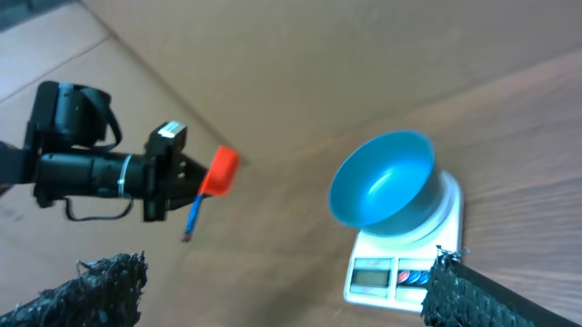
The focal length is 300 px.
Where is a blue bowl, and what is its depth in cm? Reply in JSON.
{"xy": [386, 192], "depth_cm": 46.6}
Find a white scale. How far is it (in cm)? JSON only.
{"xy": [391, 260], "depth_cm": 40.3}
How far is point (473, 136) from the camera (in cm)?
47.5
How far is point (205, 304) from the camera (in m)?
0.698
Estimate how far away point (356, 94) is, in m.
0.689
